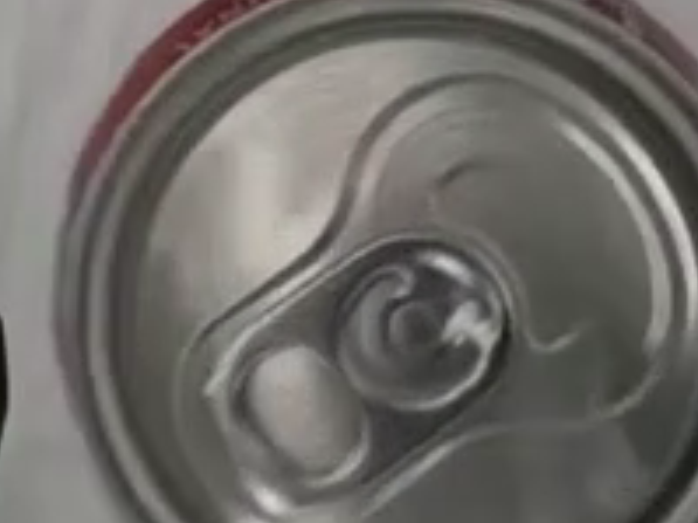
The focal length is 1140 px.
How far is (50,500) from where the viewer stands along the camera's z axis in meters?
0.22

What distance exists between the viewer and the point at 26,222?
21.2 centimetres

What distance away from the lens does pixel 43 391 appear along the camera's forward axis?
0.21 meters

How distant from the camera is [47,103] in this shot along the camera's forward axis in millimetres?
210

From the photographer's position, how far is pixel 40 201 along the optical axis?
211mm
